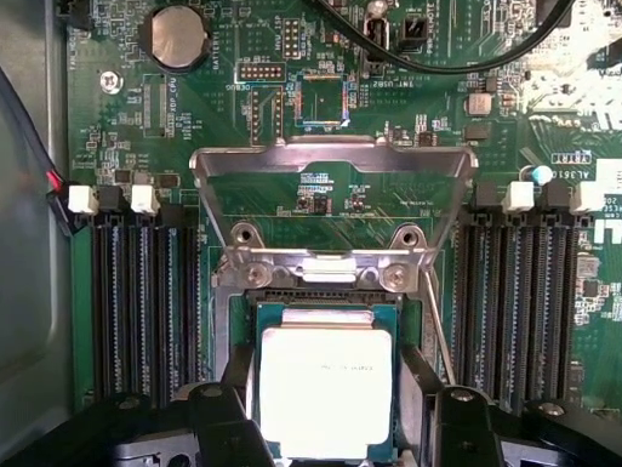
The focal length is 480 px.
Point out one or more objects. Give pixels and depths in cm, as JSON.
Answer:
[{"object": "socket", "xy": [323, 296], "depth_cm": 16.1}, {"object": "cpu", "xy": [326, 394], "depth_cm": 14.3}, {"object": "load plate", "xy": [334, 184], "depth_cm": 16.3}]

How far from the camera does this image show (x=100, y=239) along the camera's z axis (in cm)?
16.2

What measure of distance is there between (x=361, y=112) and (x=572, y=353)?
0.109 m

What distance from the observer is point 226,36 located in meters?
0.161

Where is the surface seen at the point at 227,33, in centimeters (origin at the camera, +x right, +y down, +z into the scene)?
(-2.9, -6.8, 16.1)

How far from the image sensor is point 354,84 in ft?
0.527

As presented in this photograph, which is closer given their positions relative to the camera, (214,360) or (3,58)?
(3,58)

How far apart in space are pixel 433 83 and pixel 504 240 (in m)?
0.057

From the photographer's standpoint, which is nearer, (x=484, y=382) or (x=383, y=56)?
(x=383, y=56)

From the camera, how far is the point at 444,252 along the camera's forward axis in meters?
0.163

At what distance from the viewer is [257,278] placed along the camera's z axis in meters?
0.159

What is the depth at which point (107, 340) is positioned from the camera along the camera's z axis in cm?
16.6

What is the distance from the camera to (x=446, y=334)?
16.4cm

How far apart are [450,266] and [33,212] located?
0.139m

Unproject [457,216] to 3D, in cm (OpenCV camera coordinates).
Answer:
(4.8, -0.6, 16.0)

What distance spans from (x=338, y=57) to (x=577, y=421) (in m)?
0.123

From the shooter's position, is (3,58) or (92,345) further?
(92,345)

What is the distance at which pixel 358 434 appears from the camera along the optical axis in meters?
0.143
